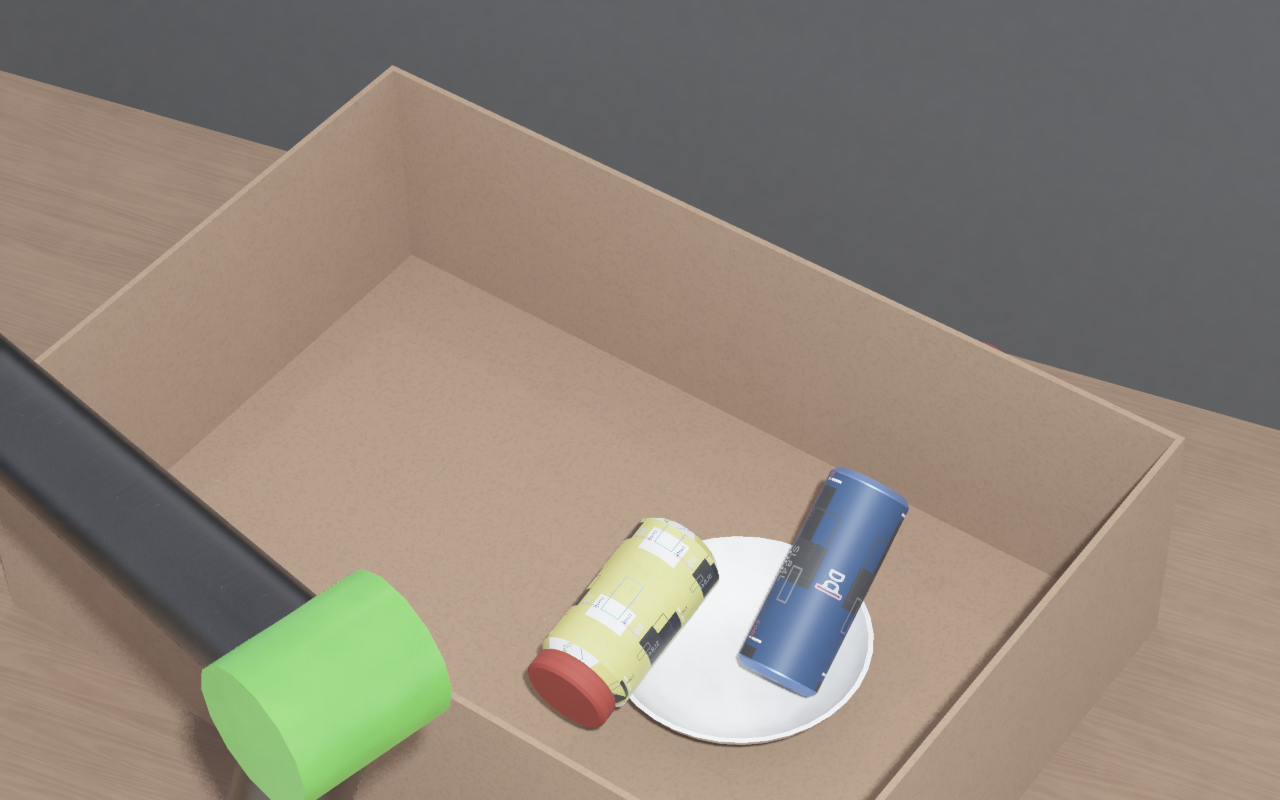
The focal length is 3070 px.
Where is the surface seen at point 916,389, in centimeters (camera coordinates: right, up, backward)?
(17.2, 0.7, -191.4)

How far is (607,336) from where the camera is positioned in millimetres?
2082

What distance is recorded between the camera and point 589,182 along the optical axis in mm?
1991

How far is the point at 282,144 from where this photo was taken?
2652 mm

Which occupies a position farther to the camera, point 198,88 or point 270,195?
point 198,88

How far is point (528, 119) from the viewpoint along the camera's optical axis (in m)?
2.506

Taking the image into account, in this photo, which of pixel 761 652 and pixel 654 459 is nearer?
pixel 761 652

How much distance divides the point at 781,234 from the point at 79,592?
2.598 ft

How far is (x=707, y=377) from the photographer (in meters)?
2.041

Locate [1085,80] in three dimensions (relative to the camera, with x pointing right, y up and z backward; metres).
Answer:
(0.325, 0.233, -2.240)

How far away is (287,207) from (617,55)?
479 mm

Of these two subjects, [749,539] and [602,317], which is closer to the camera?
[749,539]

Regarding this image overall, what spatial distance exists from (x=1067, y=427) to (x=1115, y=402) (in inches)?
8.49

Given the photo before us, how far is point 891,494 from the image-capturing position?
1847 mm

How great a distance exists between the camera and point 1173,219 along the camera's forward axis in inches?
90.38

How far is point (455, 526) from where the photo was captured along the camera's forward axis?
6.513ft

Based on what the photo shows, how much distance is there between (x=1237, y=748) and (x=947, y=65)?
645 mm

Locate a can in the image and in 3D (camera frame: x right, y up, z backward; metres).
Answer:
(824, 581), at (0.110, -0.109, -1.839)
